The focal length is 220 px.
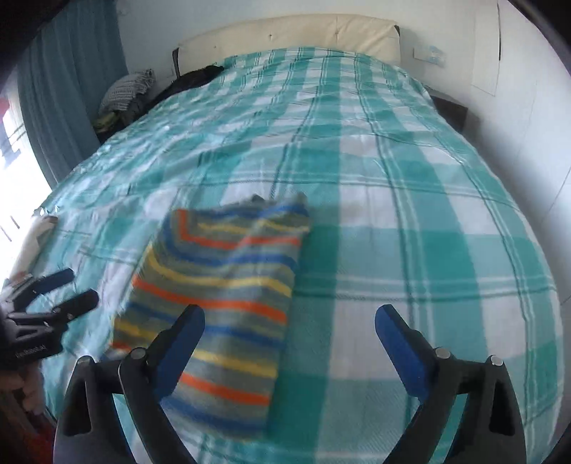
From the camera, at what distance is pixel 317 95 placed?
25.49 inches

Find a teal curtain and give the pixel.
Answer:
(64,89)

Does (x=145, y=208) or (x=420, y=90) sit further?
(x=420, y=90)

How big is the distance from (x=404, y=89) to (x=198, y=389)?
1164 mm

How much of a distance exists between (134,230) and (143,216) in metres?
0.031

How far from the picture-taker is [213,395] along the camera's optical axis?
14.2 centimetres

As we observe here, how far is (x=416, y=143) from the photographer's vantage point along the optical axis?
0.337 m

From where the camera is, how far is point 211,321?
0.185m

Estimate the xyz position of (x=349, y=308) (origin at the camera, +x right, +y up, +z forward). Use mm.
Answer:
(54, -55, 184)

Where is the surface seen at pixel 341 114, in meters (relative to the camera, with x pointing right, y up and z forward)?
(0.137, 0.339, 0.484)

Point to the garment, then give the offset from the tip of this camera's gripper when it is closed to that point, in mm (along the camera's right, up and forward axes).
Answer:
(221, 285), offset (-67, -3, 79)

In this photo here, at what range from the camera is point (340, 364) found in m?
0.155

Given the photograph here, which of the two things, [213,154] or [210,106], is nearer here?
[213,154]

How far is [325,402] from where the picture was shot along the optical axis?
0.453 feet

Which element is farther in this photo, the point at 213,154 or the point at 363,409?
the point at 213,154

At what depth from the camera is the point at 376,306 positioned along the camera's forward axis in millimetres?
182

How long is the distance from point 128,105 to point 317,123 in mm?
2078

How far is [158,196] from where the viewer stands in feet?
1.084

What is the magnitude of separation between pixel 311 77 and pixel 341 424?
116.4cm
